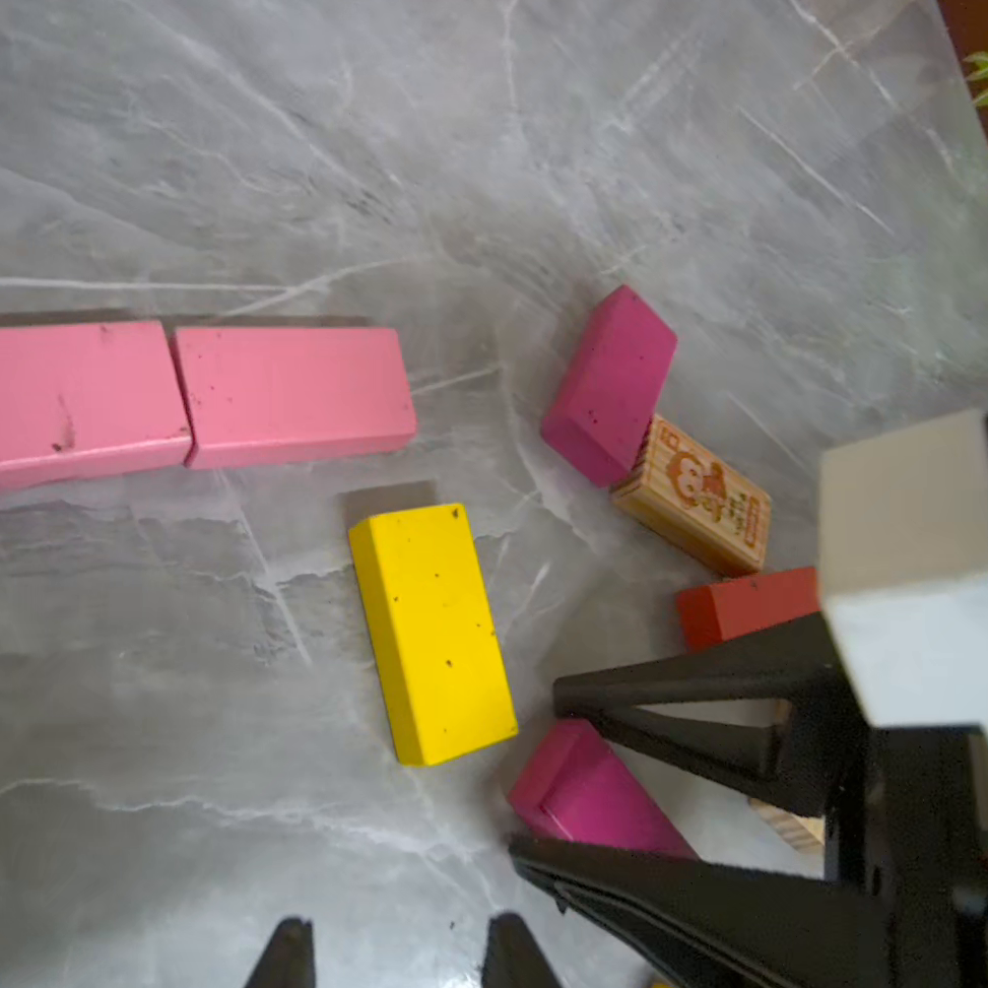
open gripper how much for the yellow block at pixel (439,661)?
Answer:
1.3 inches
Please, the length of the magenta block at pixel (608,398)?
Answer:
2.4 inches
